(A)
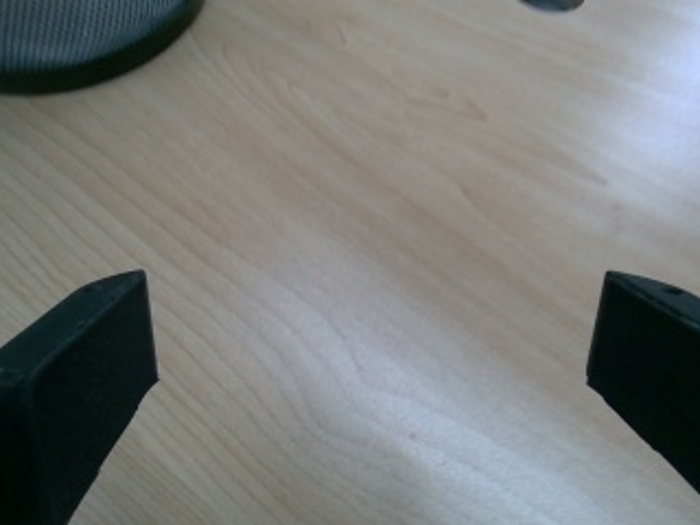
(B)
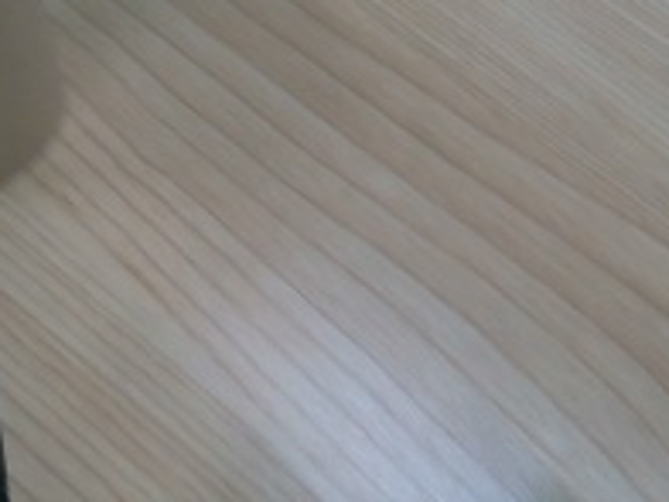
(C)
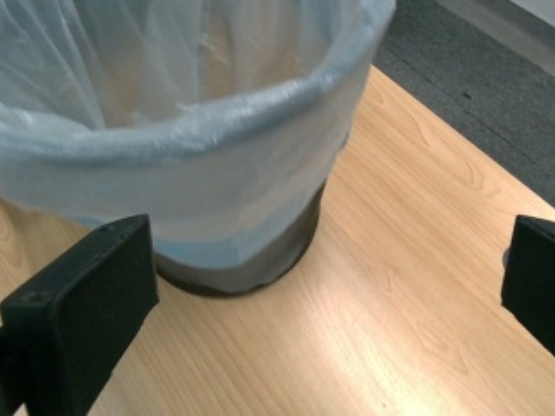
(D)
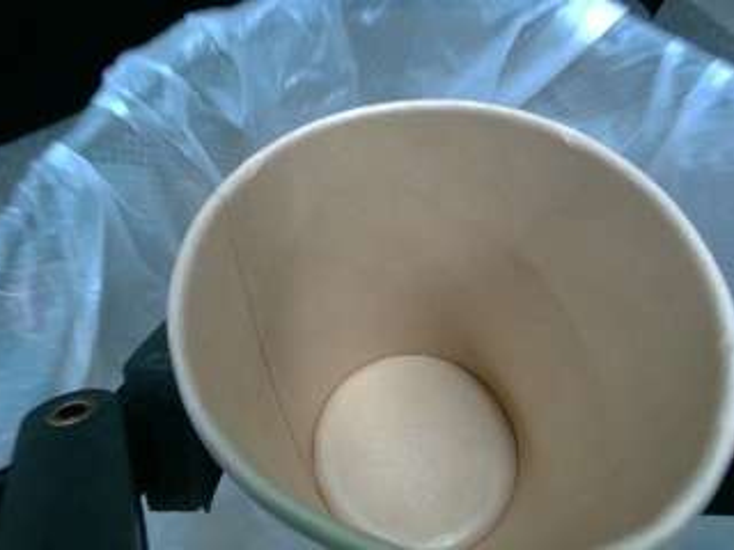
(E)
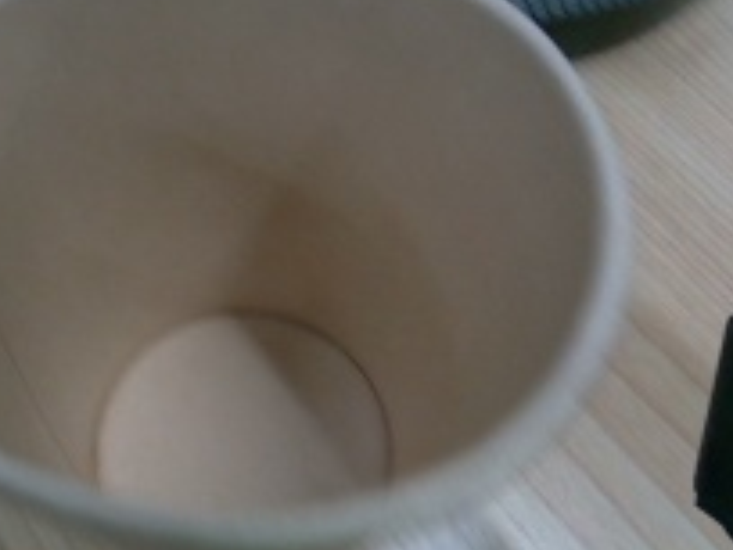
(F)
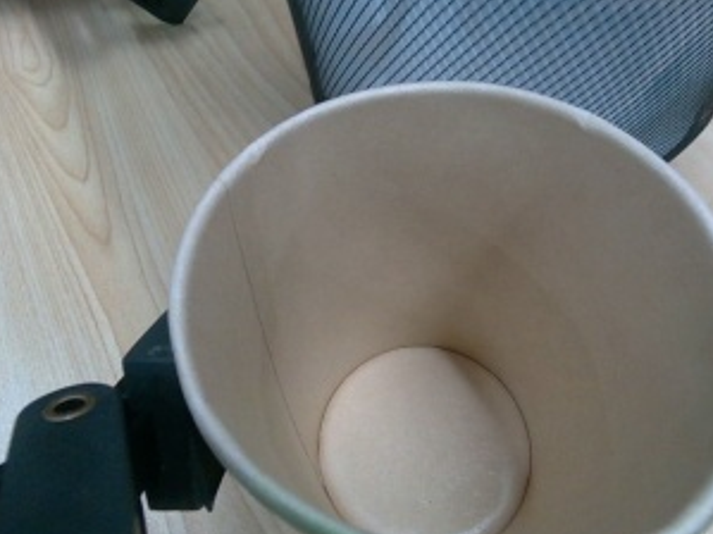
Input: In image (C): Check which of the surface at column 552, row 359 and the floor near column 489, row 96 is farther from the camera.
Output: The floor near column 489, row 96
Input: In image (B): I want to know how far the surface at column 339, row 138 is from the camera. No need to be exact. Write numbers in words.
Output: One hundred sixty-four millimetres
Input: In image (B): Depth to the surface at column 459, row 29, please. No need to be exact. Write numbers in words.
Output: One hundred eighty-three millimetres
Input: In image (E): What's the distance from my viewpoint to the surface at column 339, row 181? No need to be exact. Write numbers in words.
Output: One hundred sixteen millimetres
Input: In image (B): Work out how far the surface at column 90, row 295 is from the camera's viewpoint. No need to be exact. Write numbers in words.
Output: One hundred forty-two millimetres
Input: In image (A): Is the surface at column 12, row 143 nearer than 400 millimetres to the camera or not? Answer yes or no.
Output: Yes
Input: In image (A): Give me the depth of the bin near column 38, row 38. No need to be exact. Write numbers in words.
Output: Two hundred thirty-nine millimetres
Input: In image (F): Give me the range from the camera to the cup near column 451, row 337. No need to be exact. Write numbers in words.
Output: One hundred sixty-five millimetres
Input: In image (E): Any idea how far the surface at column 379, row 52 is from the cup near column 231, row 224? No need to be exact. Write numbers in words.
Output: Forty-three millimetres
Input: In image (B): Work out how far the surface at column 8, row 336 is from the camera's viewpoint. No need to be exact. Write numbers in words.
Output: One hundred thirty-seven millimetres
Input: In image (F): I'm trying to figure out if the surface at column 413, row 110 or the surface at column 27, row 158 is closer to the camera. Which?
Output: The surface at column 413, row 110
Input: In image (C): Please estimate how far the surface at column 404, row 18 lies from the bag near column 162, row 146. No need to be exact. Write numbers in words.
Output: One thousand seven hundred twelve millimetres
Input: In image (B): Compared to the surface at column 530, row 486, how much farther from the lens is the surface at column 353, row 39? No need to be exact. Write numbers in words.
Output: Fifty-five millimetres
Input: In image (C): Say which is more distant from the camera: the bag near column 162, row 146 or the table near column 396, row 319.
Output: The table
